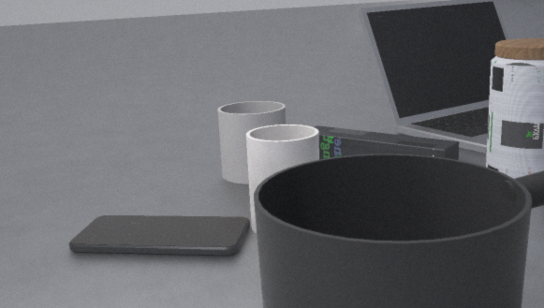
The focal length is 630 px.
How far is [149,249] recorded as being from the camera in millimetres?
552

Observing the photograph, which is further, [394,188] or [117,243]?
[117,243]

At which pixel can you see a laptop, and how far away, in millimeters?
(452, 71), 1017 millimeters

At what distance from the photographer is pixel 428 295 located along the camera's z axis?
1.082ft

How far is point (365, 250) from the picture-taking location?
1.070ft

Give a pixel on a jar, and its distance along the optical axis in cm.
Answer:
(532, 105), 66.1 cm

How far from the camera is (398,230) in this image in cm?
49.2

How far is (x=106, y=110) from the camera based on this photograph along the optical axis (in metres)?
1.229

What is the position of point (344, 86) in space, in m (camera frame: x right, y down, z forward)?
(0.154, -0.145, 1.360)

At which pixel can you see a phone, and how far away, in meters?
[162,235], 0.574 meters

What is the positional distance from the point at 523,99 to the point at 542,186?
286 mm

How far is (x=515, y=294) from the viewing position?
1.191ft

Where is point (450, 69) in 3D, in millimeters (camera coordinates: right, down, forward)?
(286, -135, 1016)

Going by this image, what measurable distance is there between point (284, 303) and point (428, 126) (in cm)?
59.7

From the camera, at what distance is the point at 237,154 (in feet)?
2.394

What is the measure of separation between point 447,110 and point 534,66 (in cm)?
34.1

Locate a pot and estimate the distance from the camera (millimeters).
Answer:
[407,286], 328 millimeters

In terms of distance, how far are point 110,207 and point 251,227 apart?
173mm

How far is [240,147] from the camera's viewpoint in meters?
0.726
